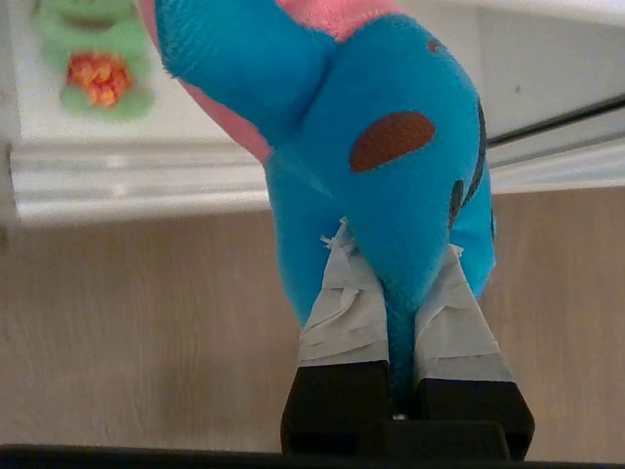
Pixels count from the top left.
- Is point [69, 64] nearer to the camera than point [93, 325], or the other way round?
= point [69, 64]
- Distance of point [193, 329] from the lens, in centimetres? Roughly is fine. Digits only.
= 72
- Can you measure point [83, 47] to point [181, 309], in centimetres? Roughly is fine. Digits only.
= 40
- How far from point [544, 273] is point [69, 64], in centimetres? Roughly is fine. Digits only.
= 101
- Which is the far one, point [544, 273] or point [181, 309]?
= point [544, 273]
